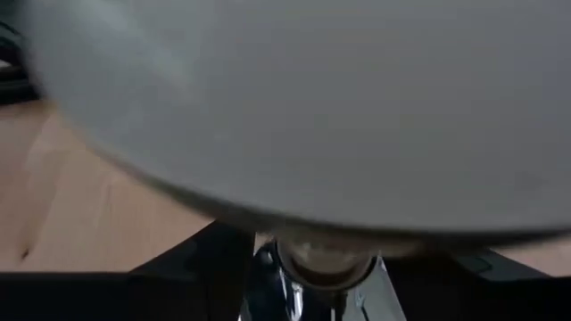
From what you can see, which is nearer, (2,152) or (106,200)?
(106,200)

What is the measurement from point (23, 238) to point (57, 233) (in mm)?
24

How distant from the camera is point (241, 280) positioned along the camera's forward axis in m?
0.09

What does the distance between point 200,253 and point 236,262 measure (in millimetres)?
17

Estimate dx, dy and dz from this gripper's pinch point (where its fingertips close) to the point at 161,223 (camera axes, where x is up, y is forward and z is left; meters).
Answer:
(-0.029, 0.113, 0.107)

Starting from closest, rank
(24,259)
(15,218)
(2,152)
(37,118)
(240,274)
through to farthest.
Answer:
(240,274) < (24,259) < (15,218) < (2,152) < (37,118)

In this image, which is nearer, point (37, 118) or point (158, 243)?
point (158, 243)

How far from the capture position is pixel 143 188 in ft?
0.82

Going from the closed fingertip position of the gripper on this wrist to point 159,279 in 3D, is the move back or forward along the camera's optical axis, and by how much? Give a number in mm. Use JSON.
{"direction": "back", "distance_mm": 67}

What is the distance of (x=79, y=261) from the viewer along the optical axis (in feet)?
0.66

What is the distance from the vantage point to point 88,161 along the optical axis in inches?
10.98

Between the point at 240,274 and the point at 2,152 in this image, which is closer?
the point at 240,274

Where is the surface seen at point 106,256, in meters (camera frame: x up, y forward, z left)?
(-0.067, 0.203, 0.128)

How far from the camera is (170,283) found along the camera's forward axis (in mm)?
46

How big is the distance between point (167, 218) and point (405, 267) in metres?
0.19

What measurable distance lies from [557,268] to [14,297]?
0.25 m

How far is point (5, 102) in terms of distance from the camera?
364 mm

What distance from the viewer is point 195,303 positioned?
0.179 ft

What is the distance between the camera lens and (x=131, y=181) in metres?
0.26

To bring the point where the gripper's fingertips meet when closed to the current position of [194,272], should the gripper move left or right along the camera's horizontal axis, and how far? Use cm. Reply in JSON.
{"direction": "left", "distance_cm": 2.9}

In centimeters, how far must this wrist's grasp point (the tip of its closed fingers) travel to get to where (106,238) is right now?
18.4

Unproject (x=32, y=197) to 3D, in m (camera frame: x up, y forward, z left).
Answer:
(-0.031, 0.249, 0.221)

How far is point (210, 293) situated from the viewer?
62 mm

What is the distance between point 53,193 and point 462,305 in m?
0.31

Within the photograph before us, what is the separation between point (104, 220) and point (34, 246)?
0.05 m

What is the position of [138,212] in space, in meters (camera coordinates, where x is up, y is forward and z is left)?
(-0.041, 0.231, 0.119)

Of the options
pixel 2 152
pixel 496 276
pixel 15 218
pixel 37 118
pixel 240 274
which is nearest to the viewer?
pixel 496 276
